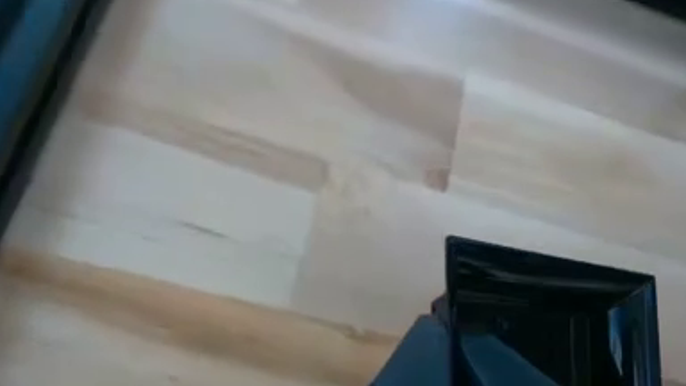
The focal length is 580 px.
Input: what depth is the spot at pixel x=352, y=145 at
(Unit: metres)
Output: That's 0.165 metres.
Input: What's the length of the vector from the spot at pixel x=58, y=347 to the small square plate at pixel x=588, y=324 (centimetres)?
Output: 11.8 centimetres or so.
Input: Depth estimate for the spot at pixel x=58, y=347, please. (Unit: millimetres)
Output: I'd estimate 133 millimetres.
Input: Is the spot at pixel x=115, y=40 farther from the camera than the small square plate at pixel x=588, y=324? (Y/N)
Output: Y
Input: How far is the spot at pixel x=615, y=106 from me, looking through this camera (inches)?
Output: Approximately 7.4 inches.
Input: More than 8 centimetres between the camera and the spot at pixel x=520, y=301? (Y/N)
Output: Y
